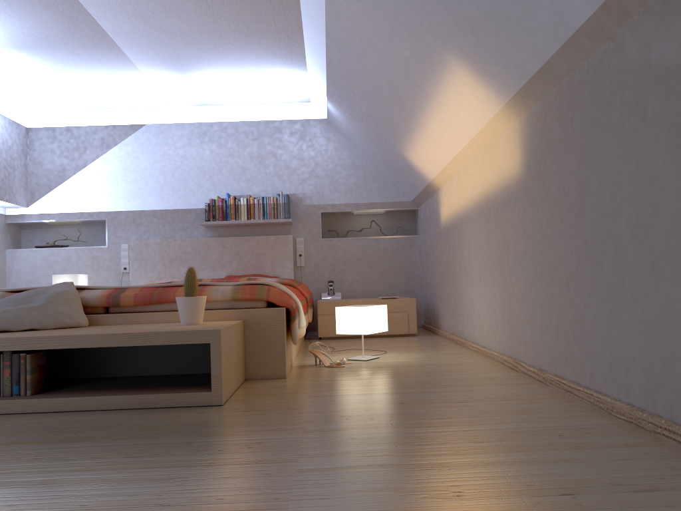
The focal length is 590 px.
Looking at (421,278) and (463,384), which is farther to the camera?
(421,278)

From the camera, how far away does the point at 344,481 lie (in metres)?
1.40

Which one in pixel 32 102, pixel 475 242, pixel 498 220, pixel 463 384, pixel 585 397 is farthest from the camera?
pixel 32 102

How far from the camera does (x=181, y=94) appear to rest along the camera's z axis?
577 cm

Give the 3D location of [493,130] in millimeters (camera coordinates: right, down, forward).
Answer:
(827, -679, 3195)

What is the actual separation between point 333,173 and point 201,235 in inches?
59.2

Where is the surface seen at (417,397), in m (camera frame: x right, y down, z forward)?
(0.31, 0.58, 2.39)

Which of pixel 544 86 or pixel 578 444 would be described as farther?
pixel 544 86

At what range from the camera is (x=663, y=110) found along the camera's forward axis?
165 cm

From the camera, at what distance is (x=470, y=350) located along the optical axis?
12.9ft

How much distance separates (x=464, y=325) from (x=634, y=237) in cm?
243

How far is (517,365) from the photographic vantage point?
116 inches

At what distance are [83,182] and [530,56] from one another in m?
5.04

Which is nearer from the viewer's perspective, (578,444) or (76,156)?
(578,444)

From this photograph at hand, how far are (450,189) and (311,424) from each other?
2888mm

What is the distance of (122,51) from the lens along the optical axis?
4.69 meters

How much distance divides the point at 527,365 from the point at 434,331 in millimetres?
2473

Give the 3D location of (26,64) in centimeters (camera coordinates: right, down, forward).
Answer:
(-259, -158, 487)

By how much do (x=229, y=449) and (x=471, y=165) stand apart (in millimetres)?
2687

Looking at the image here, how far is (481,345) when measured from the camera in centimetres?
375

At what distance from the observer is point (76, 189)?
6066mm

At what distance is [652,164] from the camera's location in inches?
67.4

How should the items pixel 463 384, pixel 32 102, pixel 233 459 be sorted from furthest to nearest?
1. pixel 32 102
2. pixel 463 384
3. pixel 233 459
